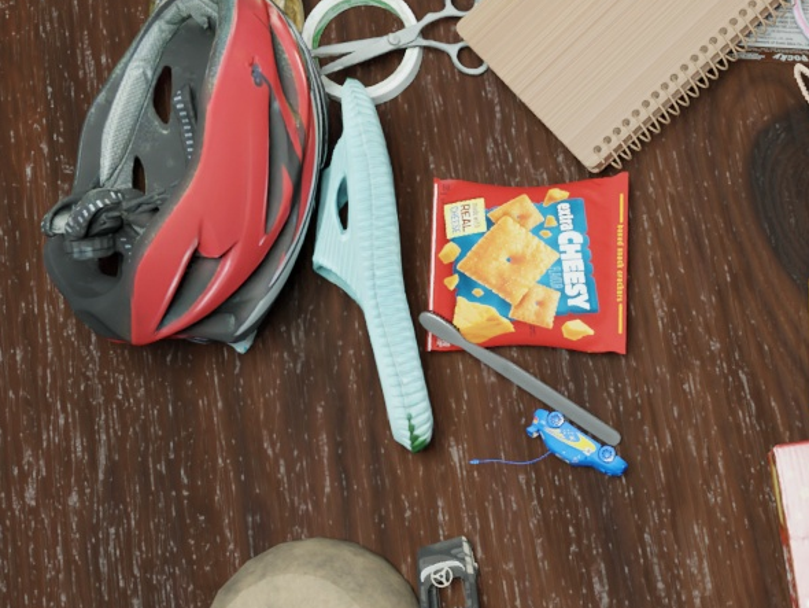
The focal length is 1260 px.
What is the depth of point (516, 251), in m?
0.890
